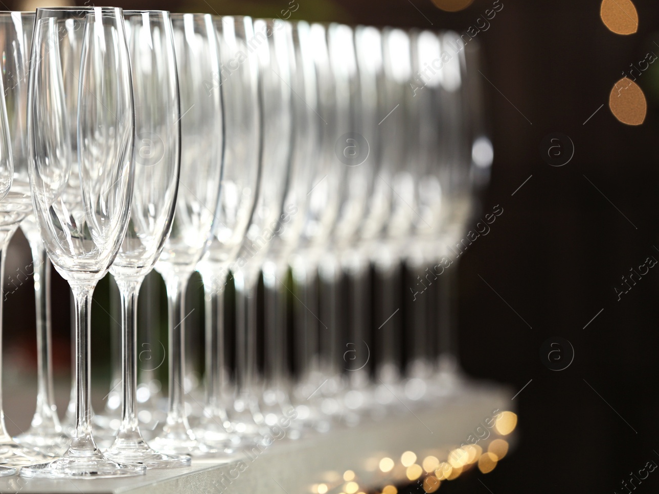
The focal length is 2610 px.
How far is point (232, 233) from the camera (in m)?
1.51
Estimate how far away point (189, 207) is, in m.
1.45
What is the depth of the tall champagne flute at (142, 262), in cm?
135.7
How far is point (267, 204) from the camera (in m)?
1.58
